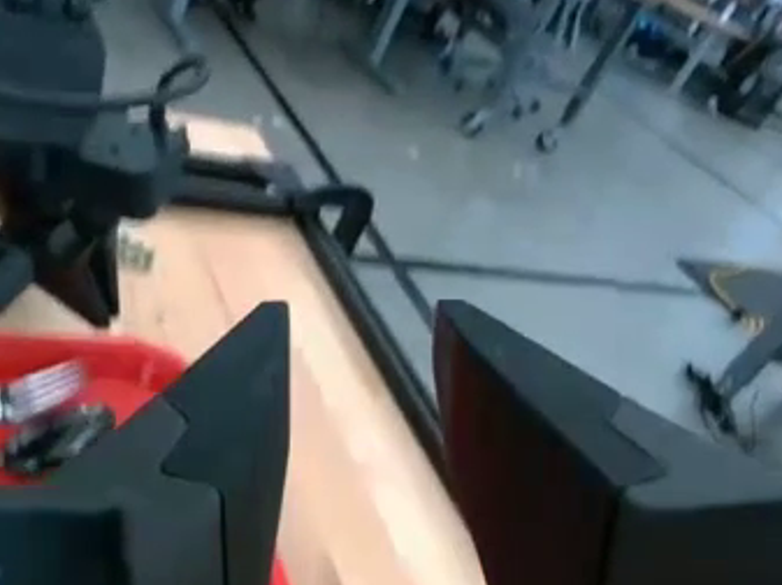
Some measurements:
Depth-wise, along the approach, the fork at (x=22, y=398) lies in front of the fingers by 27.7 centimetres.
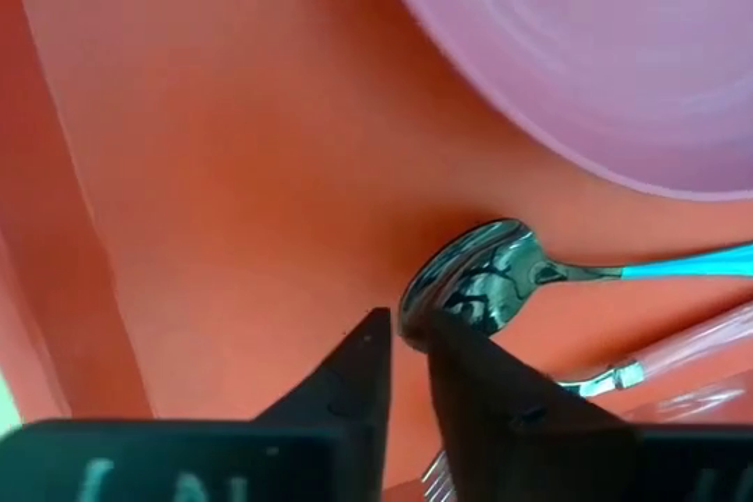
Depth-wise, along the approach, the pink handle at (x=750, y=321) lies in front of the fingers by 7.8 centimetres.
